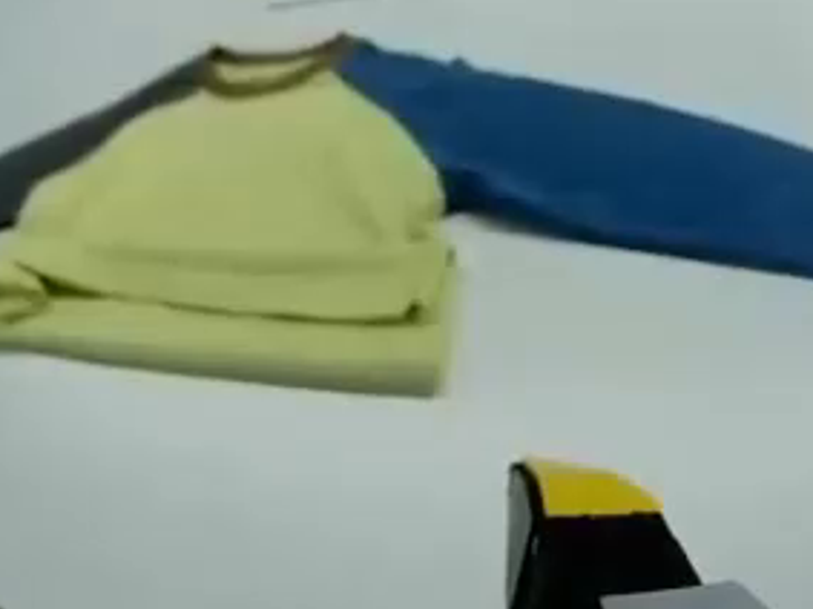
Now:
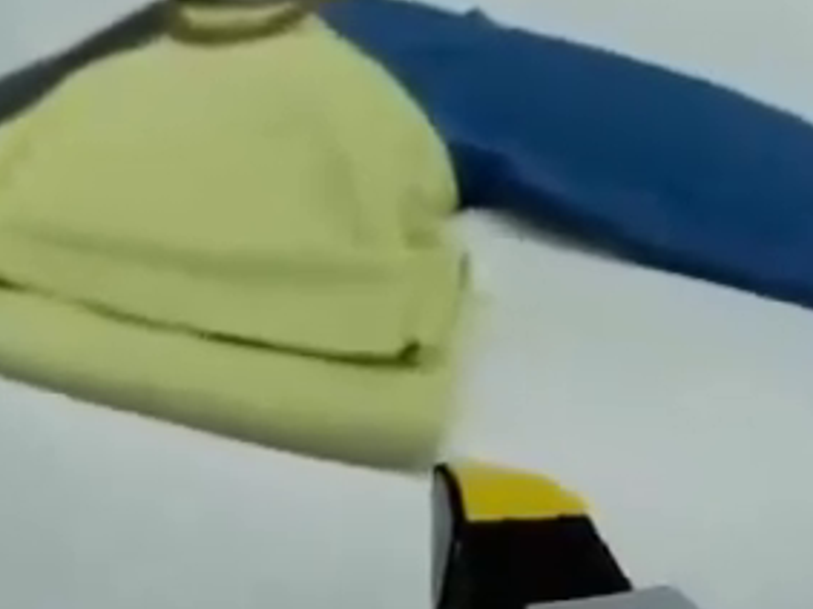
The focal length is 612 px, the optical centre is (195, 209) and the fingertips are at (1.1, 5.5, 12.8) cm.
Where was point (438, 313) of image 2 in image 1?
[431, 283]
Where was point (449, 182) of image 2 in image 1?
[438, 194]
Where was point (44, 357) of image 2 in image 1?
[128, 345]
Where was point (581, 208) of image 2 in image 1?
[546, 207]
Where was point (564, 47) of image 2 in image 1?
[532, 84]
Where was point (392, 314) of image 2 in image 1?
[398, 288]
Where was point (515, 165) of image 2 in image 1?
[491, 179]
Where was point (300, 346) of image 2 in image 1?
[331, 317]
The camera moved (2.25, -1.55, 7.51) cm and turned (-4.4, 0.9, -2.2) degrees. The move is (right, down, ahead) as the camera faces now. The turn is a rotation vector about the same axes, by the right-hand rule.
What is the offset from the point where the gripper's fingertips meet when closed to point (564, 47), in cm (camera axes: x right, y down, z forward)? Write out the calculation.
Match in image 1: (532, 84)
Lens distortion: too large to triangulate
Estimated depth ≈ 26.8 cm
Right of the camera ≈ 19.2 cm
Down from the camera ≈ -8.4 cm
Offset = (right, down, depth) - fingertips = (19.2, -8.4, 26.8) - (1.1, 5.5, 12.8) = (18.1, -13.9, 14.0) cm
Would closing now pinch that exact spot? no
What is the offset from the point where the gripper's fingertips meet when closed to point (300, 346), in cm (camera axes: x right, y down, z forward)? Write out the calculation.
Match in image 1: (331, 317)
Lens distortion: small
Without the rotation = (331, 317) rotated by (4.4, -0.9, 2.2) degrees = (316, 274)
Parallax in y = 274 - 346 = -72 px
Pixels from centre = 274 - 209 = 65 px
Depth = (focal length * move down - pixels from centre * move ahead) / parallax = (612 * (-1.55) - 65 * 7.51) / (-72) = (-948.6 - 488.15) / (-72) = -1436.75 / (-72) = 20.0 cm
Right of the camera = (x - centre x) * depth / focal length = (300 - 195) * 20.0 / 612 = 3.4 cm
Down from the camera = (y - centre y) * depth / focal length = (346 - 209) * 20.0 / 612 = 4.5 cm
Offset = (right, down, depth) - fingertips = (3.4, 4.5, 20.0) - (1.1, 5.5, 12.8) = (2.3, -1.0, 7.2) cm
Would closing now pinch that exact spot? no
